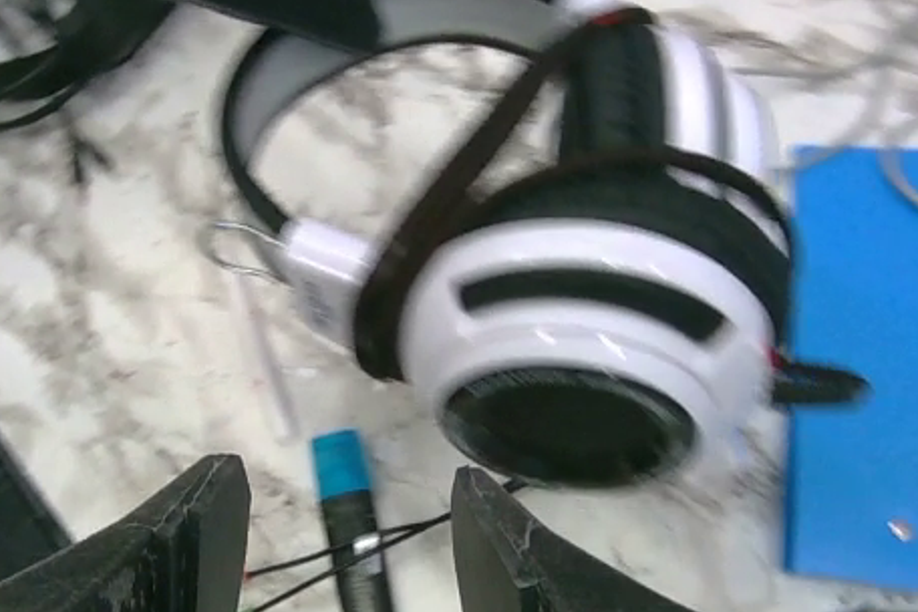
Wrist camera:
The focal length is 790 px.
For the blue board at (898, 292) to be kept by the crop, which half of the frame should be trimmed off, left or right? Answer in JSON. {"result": "left"}
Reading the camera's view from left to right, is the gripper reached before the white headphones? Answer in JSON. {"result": "yes"}
